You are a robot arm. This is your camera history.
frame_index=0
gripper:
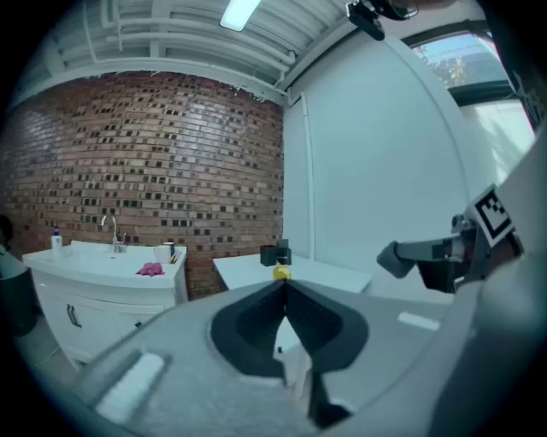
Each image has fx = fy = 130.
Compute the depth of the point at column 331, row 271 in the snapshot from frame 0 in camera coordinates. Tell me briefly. Approximately 64.7 centimeters.
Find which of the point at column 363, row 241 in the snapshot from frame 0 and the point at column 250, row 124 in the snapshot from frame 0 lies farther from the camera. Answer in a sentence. The more distant is the point at column 250, row 124 in the snapshot from frame 0.
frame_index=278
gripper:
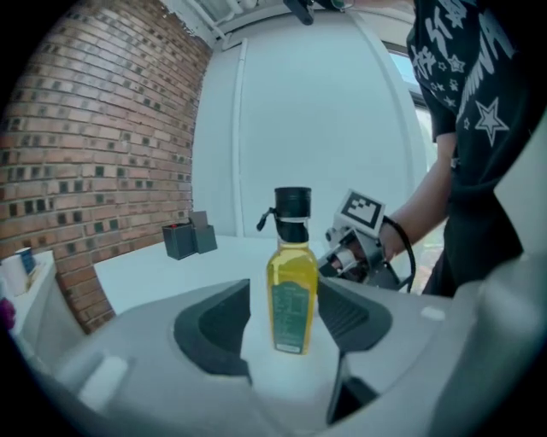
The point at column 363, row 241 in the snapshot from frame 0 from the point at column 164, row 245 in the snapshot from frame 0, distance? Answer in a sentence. The distance is about 110.9 centimeters.
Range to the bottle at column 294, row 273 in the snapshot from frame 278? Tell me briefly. About 8.3 centimeters.
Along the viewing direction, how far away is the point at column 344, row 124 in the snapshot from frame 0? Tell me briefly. Maybe 70.9 centimeters.
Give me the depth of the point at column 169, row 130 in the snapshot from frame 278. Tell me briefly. Roughly 55.0 centimeters.
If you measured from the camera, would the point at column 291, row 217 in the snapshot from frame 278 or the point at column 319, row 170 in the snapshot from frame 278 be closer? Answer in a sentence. Pretty sure it's the point at column 291, row 217 in the snapshot from frame 278.
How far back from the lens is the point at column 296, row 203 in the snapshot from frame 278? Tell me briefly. Somewhere near 8.7 centimeters.
